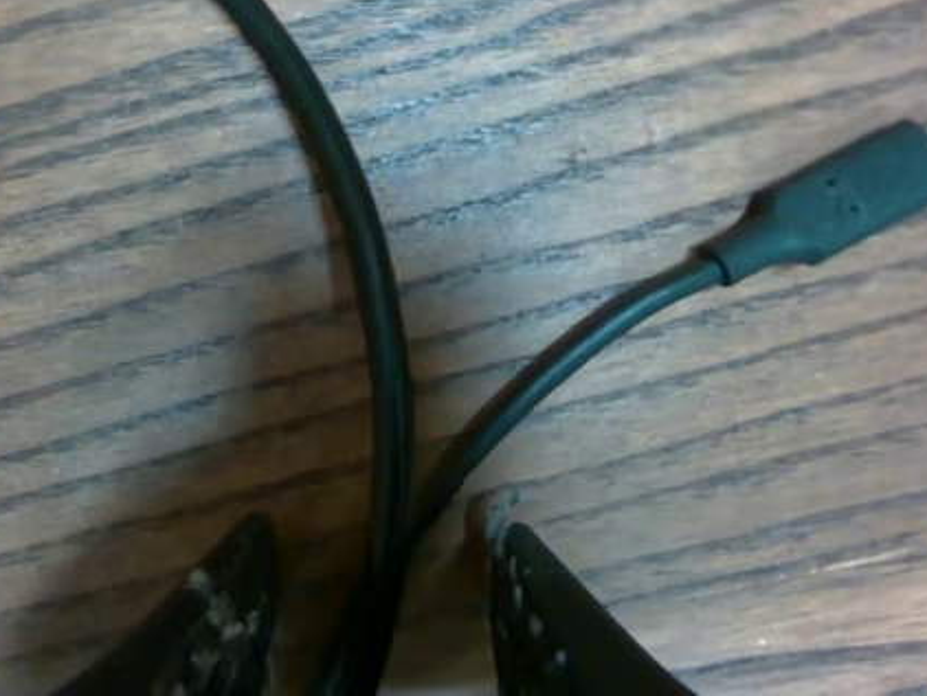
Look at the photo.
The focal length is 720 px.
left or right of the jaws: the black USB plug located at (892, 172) right
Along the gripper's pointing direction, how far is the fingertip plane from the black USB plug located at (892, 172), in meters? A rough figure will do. 0.03
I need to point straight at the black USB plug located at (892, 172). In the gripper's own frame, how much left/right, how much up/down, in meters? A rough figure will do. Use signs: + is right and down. [0.07, -0.04]
